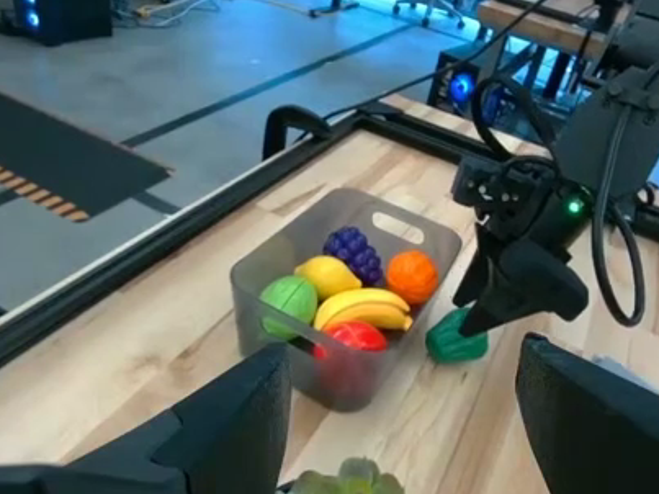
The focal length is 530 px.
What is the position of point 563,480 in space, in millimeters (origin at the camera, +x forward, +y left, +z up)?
(83, -38, -38)

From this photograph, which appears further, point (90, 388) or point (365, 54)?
point (365, 54)

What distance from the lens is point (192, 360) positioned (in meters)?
0.44

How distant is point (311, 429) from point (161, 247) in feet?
0.80

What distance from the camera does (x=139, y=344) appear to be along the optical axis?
17.37 inches

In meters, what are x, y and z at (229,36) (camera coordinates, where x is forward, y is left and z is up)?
(3.881, 0.709, 1.500)

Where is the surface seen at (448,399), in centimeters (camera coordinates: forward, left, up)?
(44.0, -10.2, -13.0)

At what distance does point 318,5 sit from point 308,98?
221.1cm

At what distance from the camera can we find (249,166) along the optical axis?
245.3 cm

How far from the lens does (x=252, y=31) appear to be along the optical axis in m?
4.03

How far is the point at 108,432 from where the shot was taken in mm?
375

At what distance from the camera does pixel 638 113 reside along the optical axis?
1.038 ft

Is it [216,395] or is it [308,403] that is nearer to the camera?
[216,395]

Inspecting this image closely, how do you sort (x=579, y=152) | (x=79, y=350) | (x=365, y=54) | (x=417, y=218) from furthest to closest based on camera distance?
(x=365, y=54), (x=417, y=218), (x=79, y=350), (x=579, y=152)

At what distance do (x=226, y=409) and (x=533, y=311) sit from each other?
382 millimetres

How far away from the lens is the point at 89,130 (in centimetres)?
250.4

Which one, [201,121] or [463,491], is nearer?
[463,491]

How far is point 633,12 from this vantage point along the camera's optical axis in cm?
37.9

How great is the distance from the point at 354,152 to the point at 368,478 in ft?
1.85

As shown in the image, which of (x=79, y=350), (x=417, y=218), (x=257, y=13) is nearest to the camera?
(x=79, y=350)

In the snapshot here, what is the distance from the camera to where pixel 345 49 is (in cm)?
408.6

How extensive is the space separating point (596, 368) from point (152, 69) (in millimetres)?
3461

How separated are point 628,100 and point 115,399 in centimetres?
40.5
